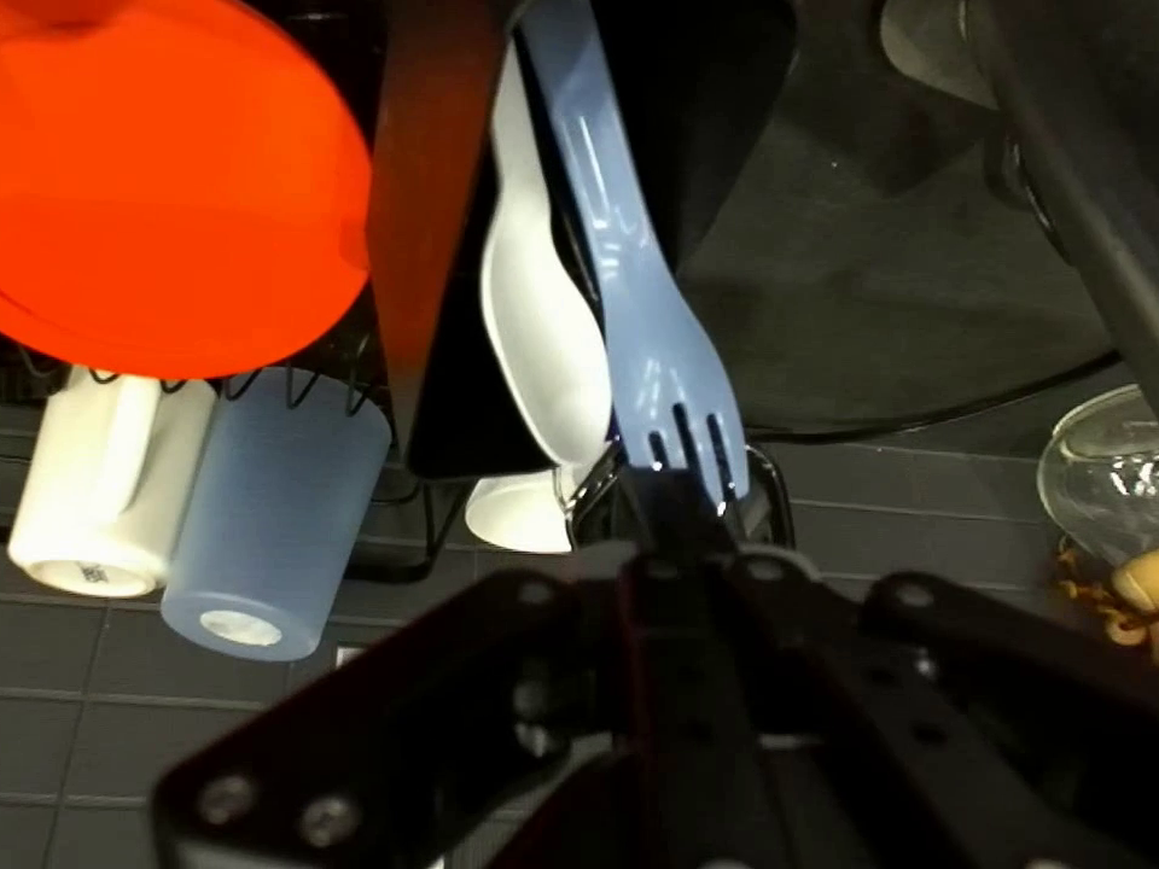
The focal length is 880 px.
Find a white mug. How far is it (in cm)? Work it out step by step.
Position in the image: (120, 438)
Edges: (32, 458), (186, 500)
Apparent span = √((186 − 32)² + (500 − 458)²) = 160 px
Actual span ≈ 6.9 cm
Depth = focal length × actual span / apparent span = 880 × 6.9 / 160 = 38.0 cm
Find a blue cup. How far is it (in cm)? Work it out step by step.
Position in the image: (291, 460)
Edges: (223, 652), (320, 377)
Apparent span = √((320 − 223)² + (652 − 377)²) = 292 px
Actual span ≈ 13.2 cm
Depth = focal length × actual span / apparent span = 880 × 13.2 / 292 = 39.8 cm
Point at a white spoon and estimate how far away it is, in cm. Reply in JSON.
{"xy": [543, 333], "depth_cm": 19.8}
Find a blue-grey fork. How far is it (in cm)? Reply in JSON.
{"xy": [673, 394], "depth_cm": 19.1}
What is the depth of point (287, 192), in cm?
30.1
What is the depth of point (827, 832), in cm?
8.2
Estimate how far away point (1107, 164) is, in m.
0.23
